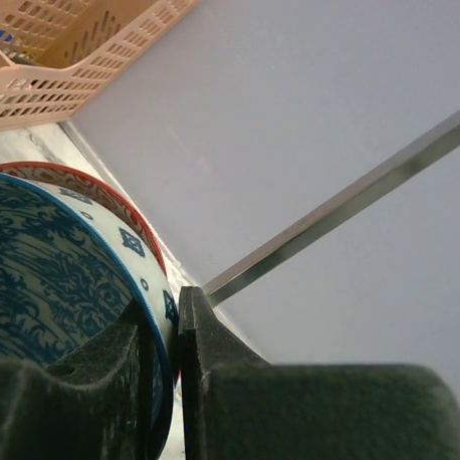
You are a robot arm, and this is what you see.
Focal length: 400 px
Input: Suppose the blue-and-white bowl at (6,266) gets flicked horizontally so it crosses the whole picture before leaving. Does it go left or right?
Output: Right.
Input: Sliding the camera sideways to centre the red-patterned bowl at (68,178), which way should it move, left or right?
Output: Left.
